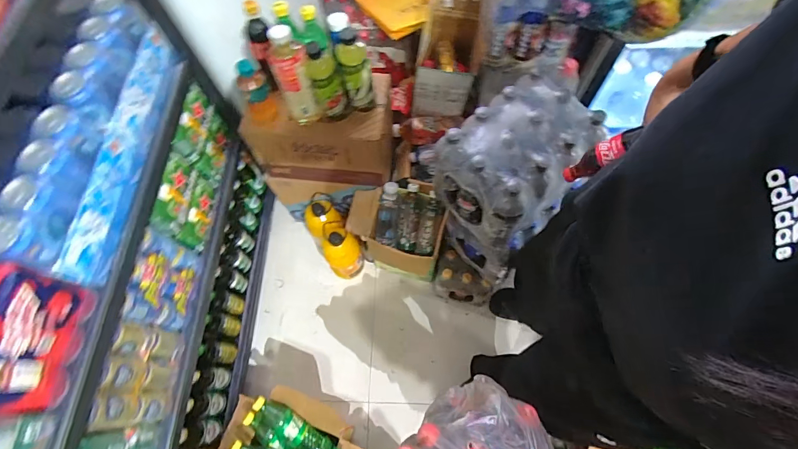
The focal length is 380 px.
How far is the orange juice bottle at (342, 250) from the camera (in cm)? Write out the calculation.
Opposite edges: (342, 228), (342, 278)
Actual span ≈ 17.4 cm
Apparent span = 278 - 228 = 50 px
Distance from the camera = focal length × actual span / apparent span = 380 × 17.4 / 50 = 132.2 cm
